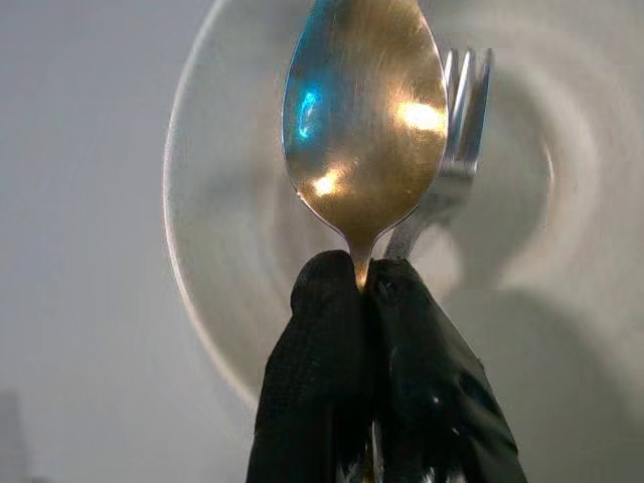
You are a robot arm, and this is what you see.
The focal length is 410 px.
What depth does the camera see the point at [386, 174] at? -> About 10.3 cm from the camera.
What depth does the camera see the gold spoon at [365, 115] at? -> About 10.1 cm from the camera.
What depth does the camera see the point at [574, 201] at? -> About 12.8 cm from the camera.
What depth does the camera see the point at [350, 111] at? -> About 10.1 cm from the camera.
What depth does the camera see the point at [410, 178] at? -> About 10.3 cm from the camera.
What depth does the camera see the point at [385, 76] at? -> About 10.0 cm from the camera.
